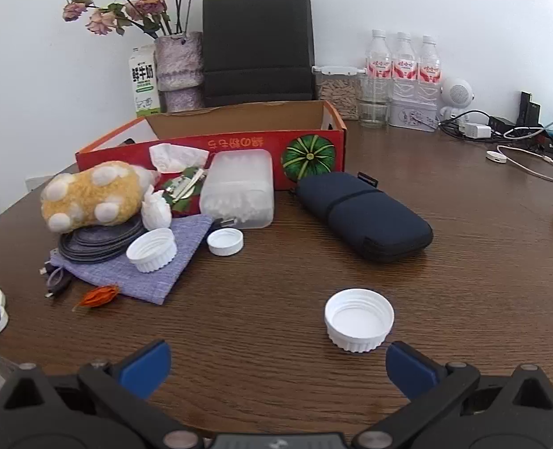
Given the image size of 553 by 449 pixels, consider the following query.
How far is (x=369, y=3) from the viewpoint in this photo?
66.3 cm

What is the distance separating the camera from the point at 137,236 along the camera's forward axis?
0.285 meters

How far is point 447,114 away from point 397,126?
6.47 inches

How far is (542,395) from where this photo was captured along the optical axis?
0.056 metres

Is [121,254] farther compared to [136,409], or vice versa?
[121,254]

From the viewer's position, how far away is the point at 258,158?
32.9 centimetres

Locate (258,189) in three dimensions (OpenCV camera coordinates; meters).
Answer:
(-0.015, -0.030, 0.285)

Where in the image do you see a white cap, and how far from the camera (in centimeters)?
(358,319), 18.3 centimeters

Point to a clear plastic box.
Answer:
(236,188)

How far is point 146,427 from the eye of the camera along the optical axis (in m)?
0.054

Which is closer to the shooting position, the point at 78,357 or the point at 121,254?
the point at 78,357

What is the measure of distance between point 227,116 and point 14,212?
403 millimetres

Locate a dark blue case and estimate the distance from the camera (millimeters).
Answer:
[363,215], 263 millimeters

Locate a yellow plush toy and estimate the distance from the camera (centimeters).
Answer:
(92, 195), 26.0 centimeters

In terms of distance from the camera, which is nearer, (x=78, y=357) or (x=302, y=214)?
(x=78, y=357)

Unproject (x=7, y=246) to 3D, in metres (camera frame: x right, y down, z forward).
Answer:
(-0.348, 0.015, 0.323)

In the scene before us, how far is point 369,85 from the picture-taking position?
666 mm

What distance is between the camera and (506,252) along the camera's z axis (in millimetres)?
256

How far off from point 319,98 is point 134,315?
64.5 cm

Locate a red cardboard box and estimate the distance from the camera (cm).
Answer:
(234, 144), 34.8 cm

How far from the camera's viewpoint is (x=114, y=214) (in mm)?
267

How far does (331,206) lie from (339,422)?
0.184 m
